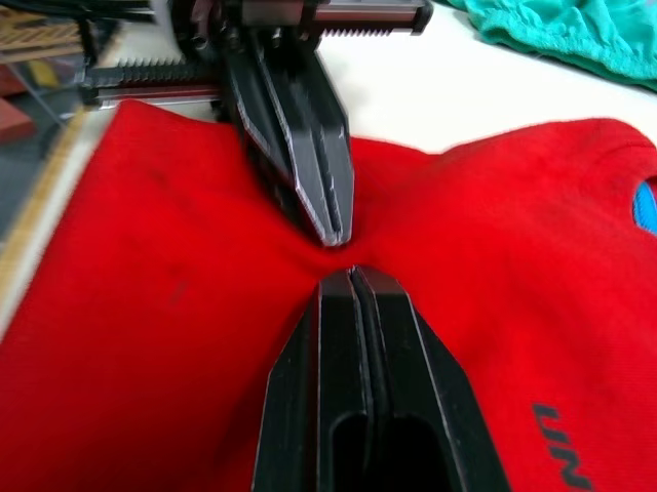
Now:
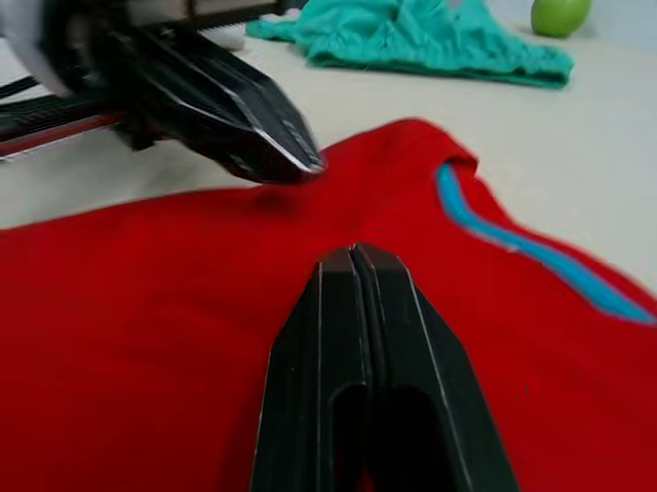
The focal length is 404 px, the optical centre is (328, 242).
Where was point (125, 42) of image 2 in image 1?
moved
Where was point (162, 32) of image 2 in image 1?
moved
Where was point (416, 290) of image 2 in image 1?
on the gripper
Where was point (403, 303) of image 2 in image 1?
on the gripper
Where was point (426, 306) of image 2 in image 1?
on the gripper
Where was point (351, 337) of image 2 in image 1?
on the gripper
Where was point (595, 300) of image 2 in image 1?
out of view
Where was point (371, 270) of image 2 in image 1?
on the gripper
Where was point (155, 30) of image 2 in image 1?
moved
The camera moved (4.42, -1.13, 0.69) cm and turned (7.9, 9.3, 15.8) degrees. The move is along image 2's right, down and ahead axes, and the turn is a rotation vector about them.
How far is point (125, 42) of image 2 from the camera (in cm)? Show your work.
In image 1: it moved, so can't triangulate
Depth by eye: about 11.5 cm
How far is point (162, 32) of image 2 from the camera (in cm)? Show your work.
In image 1: it moved, so can't triangulate
Depth by eye: about 12.1 cm
